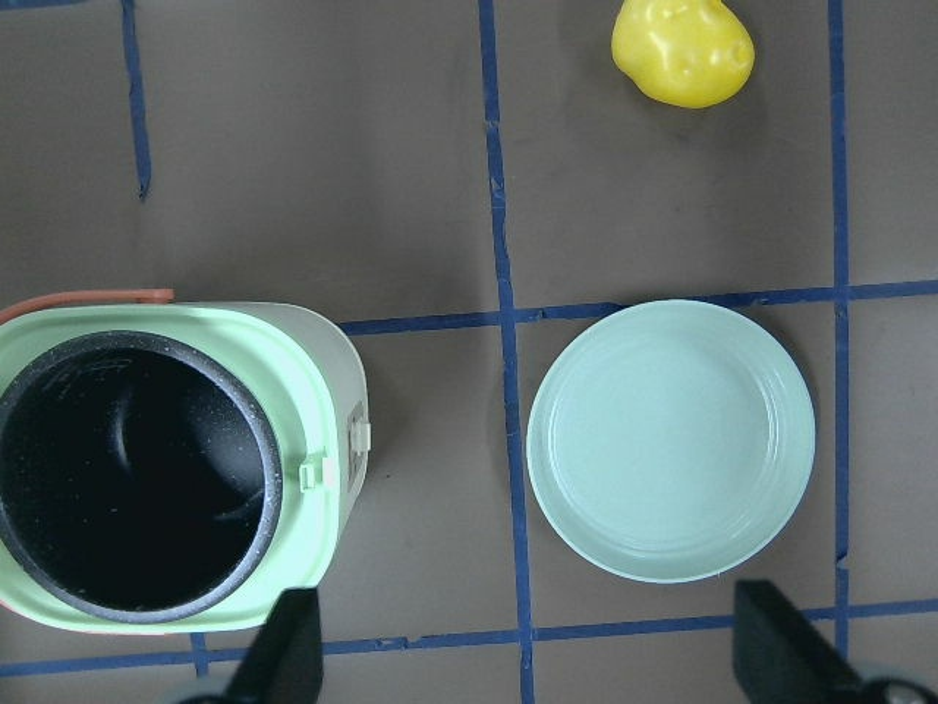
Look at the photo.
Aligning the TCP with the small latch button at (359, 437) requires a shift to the left.
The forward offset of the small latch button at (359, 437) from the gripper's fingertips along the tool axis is 24.7 centimetres.
